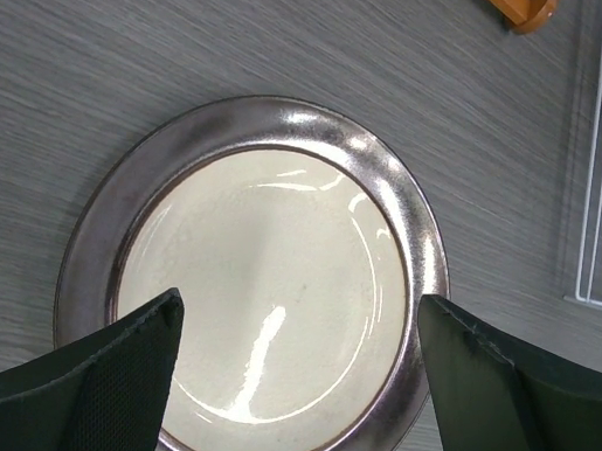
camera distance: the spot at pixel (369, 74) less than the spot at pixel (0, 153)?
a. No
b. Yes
a
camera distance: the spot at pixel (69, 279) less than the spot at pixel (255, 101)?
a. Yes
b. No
a
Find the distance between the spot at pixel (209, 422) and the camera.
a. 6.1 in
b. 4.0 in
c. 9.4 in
c
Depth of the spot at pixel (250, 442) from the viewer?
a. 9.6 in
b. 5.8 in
a
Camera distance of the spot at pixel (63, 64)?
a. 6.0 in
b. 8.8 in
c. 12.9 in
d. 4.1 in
b
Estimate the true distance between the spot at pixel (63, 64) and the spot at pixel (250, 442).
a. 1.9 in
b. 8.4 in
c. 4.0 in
b
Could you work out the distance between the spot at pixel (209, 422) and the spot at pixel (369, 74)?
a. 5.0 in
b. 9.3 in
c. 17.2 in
b
